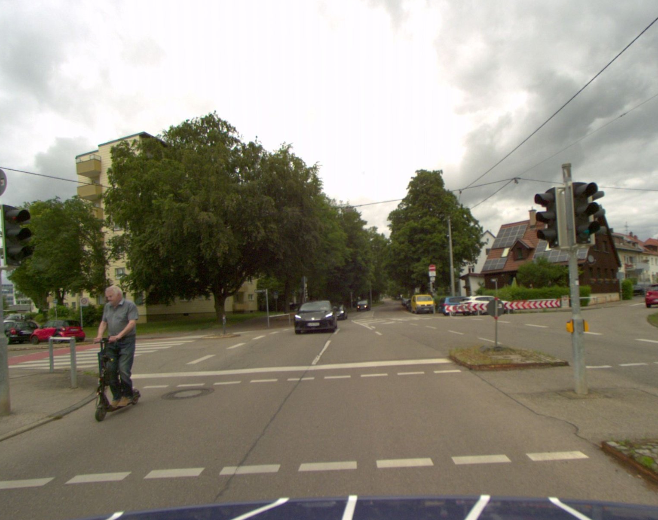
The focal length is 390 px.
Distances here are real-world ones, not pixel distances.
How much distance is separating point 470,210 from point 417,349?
44.0 meters

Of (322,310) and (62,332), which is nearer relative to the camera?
(322,310)

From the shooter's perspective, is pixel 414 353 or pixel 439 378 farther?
pixel 414 353

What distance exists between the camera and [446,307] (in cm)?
3127

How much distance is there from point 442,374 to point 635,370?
395 centimetres

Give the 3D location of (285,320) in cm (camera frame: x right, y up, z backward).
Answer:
(-423, -602, -3868)

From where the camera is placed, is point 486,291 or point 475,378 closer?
point 475,378

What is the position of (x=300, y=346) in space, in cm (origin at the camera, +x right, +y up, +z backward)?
(-94, -297, -1333)

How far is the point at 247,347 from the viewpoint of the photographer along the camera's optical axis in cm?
1404

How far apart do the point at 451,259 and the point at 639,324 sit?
25983 millimetres

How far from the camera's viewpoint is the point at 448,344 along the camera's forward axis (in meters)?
12.4

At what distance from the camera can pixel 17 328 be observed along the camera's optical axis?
2749 centimetres

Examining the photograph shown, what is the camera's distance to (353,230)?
2290 inches

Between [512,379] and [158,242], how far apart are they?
26184mm

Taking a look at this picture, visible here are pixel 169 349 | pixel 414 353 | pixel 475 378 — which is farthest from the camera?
pixel 169 349

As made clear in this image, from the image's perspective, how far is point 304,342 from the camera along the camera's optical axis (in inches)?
572

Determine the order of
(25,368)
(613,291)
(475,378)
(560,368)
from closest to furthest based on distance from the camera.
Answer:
(475,378), (560,368), (25,368), (613,291)

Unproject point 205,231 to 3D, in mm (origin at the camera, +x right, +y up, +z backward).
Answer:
(-9252, 2092, -30678)

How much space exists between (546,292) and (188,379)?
32366 millimetres

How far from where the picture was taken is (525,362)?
828cm

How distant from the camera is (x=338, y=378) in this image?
25.3ft

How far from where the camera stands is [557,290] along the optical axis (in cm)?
3246

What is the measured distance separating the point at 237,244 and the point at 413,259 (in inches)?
1053
